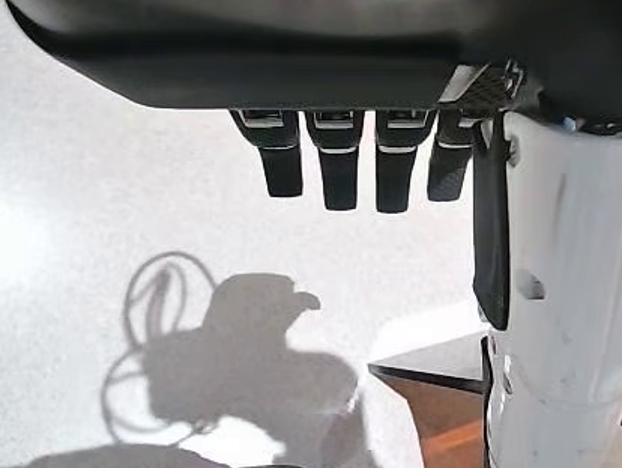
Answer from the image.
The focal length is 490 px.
Between the surface at (341, 256) and the surface at (190, 423), the lens is nearest to the surface at (190, 423).
Seen from the camera, the surface at (18, 244) lies at a depth of 54 centimetres.
As the crow flies, the surface at (6, 301) to the surface at (253, 167) is 29 centimetres.
The z-distance from the camera to the surface at (253, 167) is 62 centimetres.
